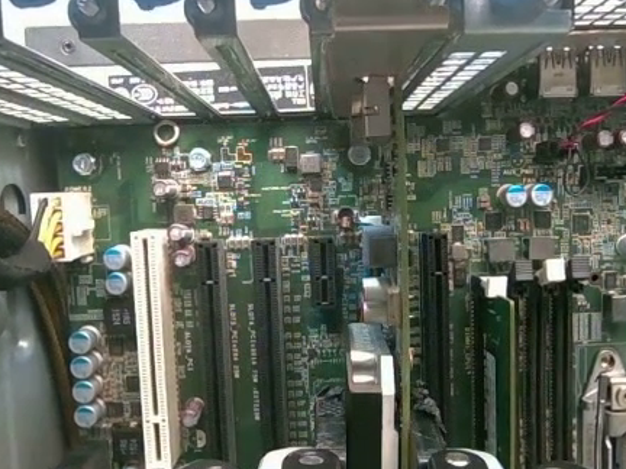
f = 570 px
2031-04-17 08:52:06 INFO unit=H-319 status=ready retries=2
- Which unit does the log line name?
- H-319
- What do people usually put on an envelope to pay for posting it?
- A postage stamp
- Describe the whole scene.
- The inside of a metal computer case is seen from above, with a green circuit board covered in small components. Several long slots run up and down the board, one of them white and others black, and a card stands upright near the middle. Metal slot covers line the top, and dark cables run along the left edge.
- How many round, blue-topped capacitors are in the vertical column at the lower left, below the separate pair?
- There are four capacitors in that column.
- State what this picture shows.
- It shows a green motherboard with expansion slots and an installed card inside an open computer case.
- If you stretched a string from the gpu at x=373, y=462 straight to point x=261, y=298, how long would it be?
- About 3.9 in.
